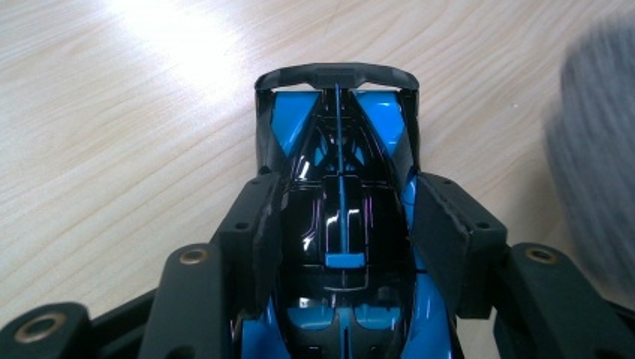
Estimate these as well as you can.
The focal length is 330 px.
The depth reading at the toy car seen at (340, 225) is 9.0 centimeters.
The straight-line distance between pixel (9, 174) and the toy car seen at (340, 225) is 16.4 centimeters.
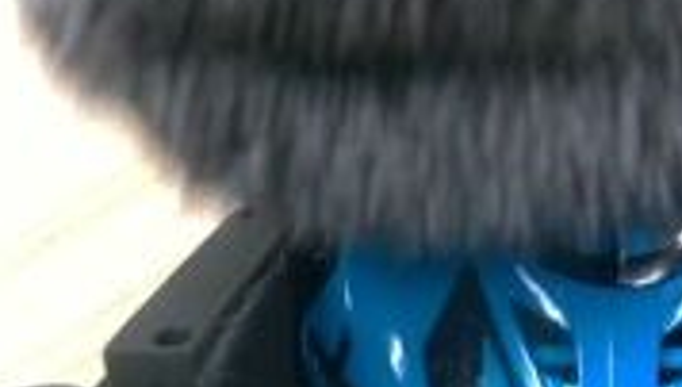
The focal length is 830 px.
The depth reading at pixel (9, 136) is 14.0 centimeters.
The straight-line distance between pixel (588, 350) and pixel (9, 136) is 10.1 centimeters.
